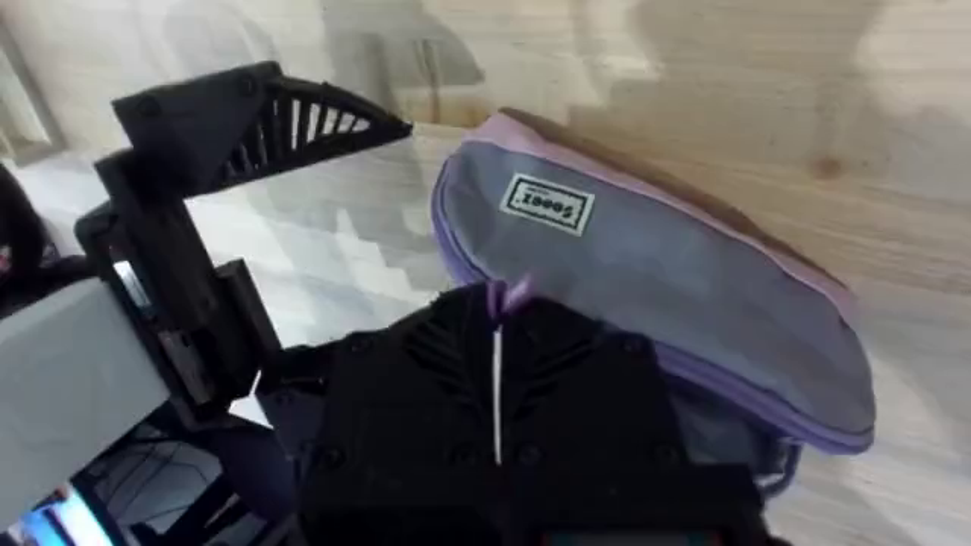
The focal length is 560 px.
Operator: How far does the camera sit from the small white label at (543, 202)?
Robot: Somewhere near 25.1 cm.
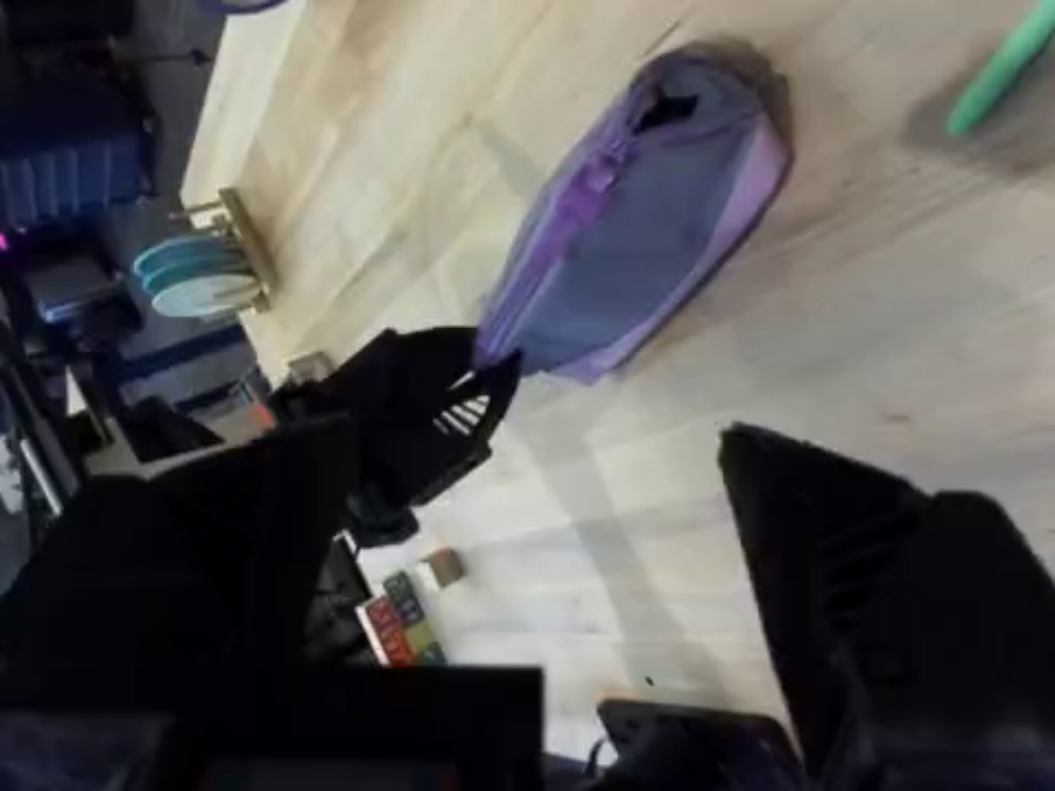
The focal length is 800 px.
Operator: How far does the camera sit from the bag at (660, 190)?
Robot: Somewhere near 33.5 cm.
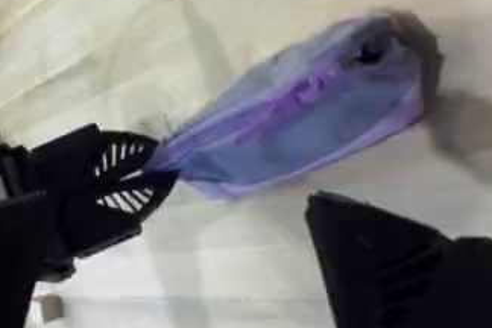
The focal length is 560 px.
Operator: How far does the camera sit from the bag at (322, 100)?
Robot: Somewhere near 33.4 cm.
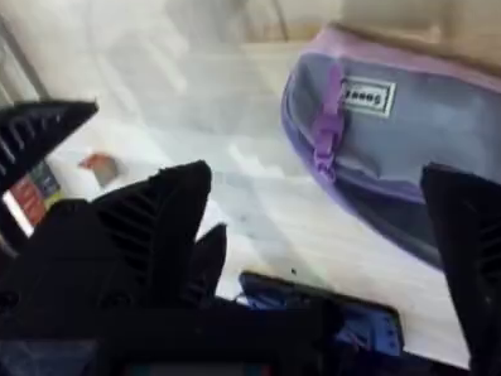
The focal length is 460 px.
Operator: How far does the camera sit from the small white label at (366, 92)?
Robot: Somewhere near 27.9 cm.
